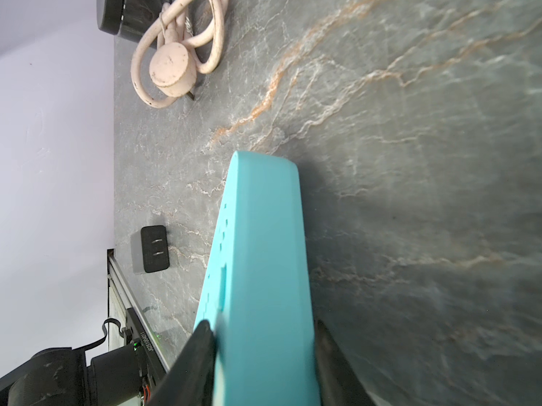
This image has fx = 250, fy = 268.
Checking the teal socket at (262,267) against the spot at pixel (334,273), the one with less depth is the teal socket at (262,267).
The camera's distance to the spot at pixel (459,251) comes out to 84 mm.
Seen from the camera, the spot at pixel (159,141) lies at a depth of 286 mm.
